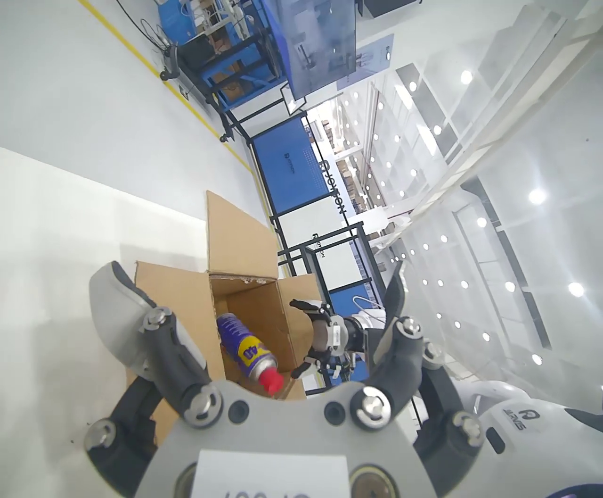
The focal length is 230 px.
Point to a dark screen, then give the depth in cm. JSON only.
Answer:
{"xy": [315, 42], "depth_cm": 210.7}

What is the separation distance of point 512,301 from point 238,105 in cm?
576.1

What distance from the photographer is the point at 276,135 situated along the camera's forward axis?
372.0 cm

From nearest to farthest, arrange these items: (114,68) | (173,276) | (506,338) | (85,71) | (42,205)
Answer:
(173,276) → (42,205) → (85,71) → (114,68) → (506,338)

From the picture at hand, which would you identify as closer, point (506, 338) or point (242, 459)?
point (242, 459)

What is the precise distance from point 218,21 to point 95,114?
1.93 m

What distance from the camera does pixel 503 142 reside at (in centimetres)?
370.4

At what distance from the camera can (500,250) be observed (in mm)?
4115

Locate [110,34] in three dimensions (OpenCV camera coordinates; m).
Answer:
(-1.234, -1.515, 1.388)

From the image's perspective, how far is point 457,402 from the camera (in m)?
0.07

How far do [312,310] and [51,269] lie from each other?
0.39 m

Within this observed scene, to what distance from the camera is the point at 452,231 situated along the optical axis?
5138mm

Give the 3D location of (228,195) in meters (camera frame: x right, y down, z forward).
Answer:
(-0.634, -0.612, 2.388)

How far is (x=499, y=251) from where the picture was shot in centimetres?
414.8

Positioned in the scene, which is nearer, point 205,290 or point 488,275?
point 205,290

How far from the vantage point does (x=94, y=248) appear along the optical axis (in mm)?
321

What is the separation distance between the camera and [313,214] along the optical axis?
3.53 meters

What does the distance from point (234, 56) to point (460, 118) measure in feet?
13.64
